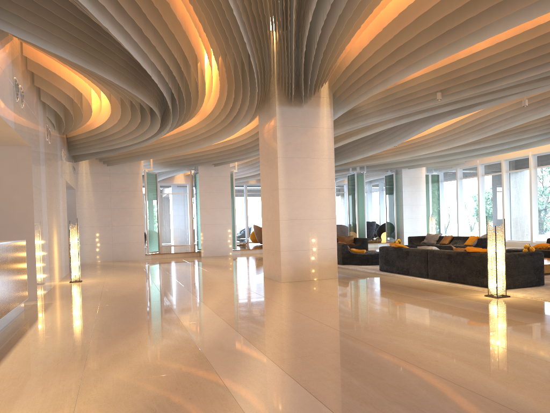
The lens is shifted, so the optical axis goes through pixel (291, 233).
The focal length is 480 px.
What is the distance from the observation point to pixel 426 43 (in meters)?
7.03

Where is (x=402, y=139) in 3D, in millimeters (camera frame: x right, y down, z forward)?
(3303, -2836, 14232)

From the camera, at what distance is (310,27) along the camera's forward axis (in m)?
7.30

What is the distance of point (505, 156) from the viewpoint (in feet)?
62.6

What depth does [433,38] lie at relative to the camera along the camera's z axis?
21.6ft

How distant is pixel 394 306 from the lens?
6.47 metres

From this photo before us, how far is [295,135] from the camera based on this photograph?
31.5ft

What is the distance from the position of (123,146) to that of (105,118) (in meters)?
2.24

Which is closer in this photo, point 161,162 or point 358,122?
point 358,122

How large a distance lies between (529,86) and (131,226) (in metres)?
14.1

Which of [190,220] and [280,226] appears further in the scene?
[190,220]

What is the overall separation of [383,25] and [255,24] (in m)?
1.83

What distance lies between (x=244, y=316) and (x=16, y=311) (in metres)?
3.26

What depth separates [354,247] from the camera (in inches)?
667

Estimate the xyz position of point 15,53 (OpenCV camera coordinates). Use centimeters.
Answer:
(-405, -265, 700)

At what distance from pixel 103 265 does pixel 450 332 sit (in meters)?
13.1

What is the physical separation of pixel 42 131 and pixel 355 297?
6914 mm

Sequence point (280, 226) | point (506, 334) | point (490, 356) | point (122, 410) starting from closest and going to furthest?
point (122, 410), point (490, 356), point (506, 334), point (280, 226)

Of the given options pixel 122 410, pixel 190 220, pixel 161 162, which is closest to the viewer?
pixel 122 410

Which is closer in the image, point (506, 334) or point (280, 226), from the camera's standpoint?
point (506, 334)

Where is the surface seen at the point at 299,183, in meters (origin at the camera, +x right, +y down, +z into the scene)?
(0.16, -1.03, 9.65)

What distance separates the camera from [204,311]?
6.54 meters

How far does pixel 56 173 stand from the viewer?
1140cm
